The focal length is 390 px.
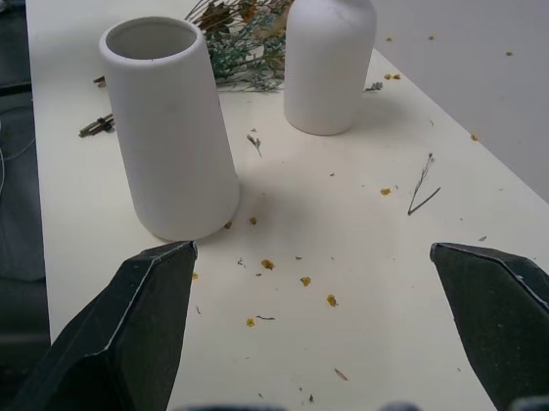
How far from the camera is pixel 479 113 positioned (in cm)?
40.3

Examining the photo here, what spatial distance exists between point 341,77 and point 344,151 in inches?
2.59

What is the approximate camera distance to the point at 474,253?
84 millimetres

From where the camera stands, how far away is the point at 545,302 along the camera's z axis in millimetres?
64

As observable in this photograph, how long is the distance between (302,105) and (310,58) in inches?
1.80

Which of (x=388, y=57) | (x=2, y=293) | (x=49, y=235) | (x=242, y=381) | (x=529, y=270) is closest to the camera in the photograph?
(x=529, y=270)

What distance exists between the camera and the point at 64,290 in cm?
25.5

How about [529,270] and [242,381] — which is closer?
[529,270]

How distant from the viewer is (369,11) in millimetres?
300

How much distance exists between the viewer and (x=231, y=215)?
0.948ft

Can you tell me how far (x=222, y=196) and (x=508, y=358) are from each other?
21.6cm

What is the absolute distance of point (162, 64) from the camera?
0.192 metres

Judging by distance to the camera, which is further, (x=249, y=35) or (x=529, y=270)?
(x=249, y=35)

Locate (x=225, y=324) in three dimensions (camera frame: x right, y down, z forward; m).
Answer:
(-0.031, 0.076, 0.246)

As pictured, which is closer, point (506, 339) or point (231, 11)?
point (506, 339)

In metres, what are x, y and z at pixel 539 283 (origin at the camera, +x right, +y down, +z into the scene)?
(0.049, 0.014, 0.069)

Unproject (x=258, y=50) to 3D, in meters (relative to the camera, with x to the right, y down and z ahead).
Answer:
(-0.017, -0.168, 0.422)

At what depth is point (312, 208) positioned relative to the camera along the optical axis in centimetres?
31.1

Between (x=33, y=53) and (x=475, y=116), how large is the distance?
1.589 ft

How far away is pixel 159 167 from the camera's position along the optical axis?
235 mm

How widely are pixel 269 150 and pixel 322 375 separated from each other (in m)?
0.200

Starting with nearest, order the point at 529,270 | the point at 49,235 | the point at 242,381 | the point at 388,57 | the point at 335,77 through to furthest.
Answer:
the point at 529,270 → the point at 242,381 → the point at 49,235 → the point at 335,77 → the point at 388,57

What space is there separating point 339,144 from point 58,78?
0.299 meters
